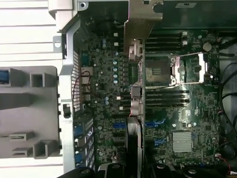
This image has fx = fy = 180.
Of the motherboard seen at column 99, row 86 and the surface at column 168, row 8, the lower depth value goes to the surface at column 168, row 8.
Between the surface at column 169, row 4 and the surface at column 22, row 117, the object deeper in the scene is the surface at column 22, row 117.
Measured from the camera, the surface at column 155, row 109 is 39.8 cm away.
